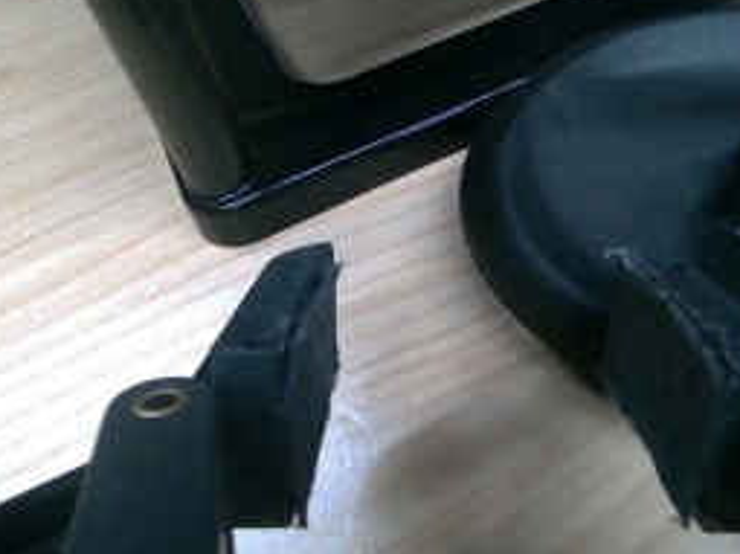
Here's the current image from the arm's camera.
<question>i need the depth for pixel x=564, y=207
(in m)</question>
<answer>Approximately 0.115 metres</answer>
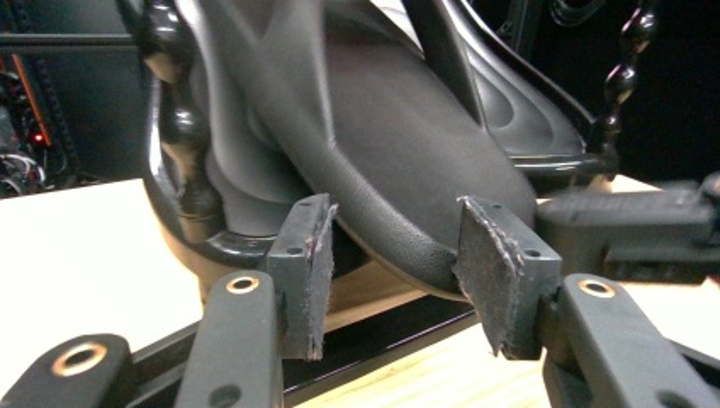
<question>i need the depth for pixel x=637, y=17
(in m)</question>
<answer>Approximately 0.209 metres</answer>
